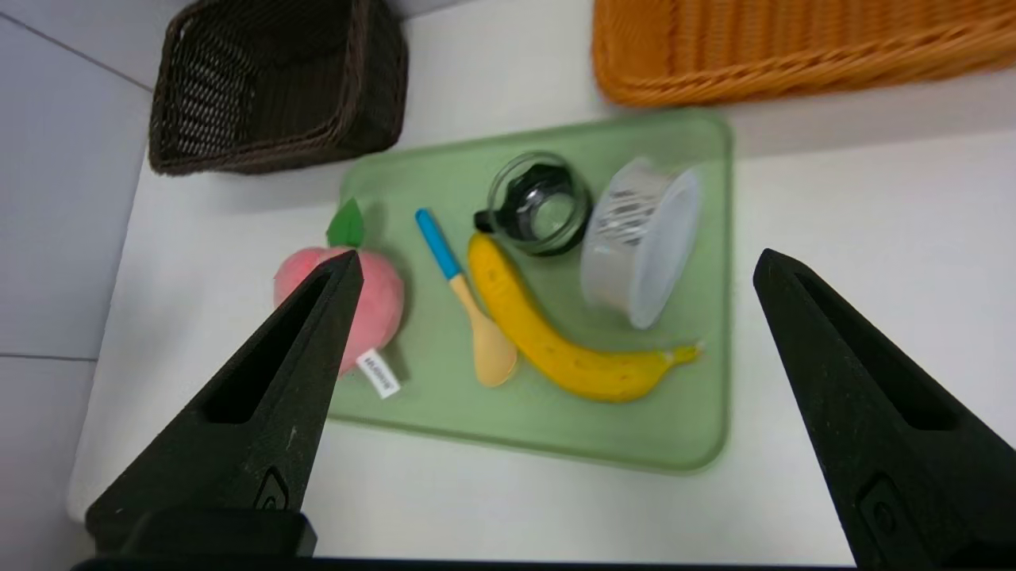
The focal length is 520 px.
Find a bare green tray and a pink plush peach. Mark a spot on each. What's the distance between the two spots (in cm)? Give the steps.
Bare green tray: pixel (661, 433), depth ≈ 36.1 cm
Pink plush peach: pixel (379, 308), depth ≈ 42.8 cm
Gap in the image plane ≈ 23.2 cm
Depth gap = 42.8 - 36.1 = 6.7 cm
Straight-line distance = √(gap in the image plane² + depth gap²) = √(23.2² + 6.7²) = 24.1 cm
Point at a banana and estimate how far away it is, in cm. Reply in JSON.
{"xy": [612, 377], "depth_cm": 35.4}
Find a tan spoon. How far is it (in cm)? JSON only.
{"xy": [495, 351], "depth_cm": 42.5}
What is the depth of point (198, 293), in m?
0.639
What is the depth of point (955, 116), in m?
0.325
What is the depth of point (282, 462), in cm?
7.7
